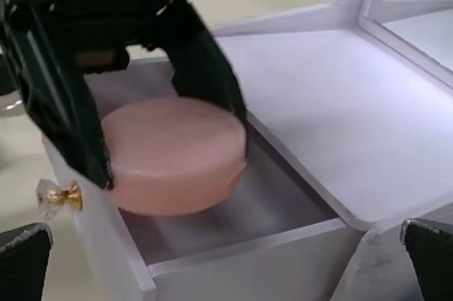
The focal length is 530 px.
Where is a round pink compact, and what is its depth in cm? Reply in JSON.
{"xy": [171, 153], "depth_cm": 17.1}
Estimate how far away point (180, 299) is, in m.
0.18
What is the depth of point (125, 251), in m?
0.18
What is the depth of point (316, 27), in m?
0.33
